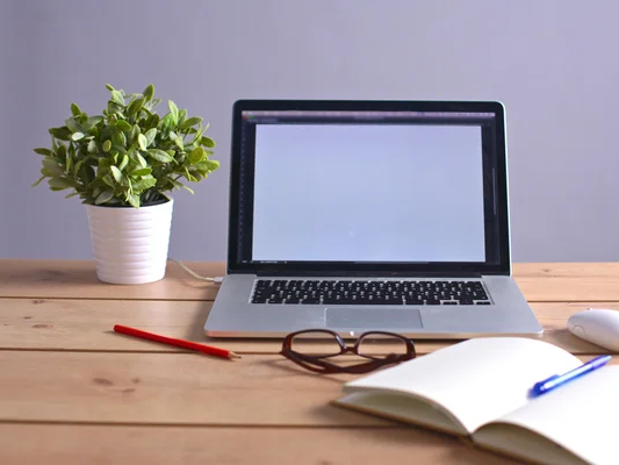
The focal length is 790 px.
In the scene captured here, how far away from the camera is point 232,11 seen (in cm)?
226

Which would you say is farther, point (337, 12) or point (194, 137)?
point (337, 12)

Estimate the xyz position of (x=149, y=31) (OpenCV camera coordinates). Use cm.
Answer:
(-46, -58, 227)

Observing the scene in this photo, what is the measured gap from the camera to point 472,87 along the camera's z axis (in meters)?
2.31

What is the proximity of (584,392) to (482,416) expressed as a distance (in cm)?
10

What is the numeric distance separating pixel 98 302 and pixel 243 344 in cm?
27

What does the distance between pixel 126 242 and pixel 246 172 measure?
0.21 metres

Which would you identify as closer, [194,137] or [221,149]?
[194,137]

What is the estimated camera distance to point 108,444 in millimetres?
695

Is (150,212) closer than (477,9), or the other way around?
(150,212)

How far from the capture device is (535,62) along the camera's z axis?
230 cm

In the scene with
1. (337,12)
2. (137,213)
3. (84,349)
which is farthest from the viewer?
(337,12)

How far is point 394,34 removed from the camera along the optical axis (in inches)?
89.7

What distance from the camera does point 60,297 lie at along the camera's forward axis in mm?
1141

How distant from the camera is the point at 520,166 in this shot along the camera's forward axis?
2.37 m

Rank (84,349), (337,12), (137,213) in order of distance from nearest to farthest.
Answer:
1. (84,349)
2. (137,213)
3. (337,12)

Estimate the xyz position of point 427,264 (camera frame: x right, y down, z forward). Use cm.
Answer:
(18, 5, 117)

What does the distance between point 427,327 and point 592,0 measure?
65.8 inches

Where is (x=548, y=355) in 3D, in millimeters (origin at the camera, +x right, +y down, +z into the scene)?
(251, 128, 822)

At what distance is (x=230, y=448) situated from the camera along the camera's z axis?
2.27ft

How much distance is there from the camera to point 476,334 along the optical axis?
96cm

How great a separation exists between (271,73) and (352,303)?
1371mm

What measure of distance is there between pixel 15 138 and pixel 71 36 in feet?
1.15
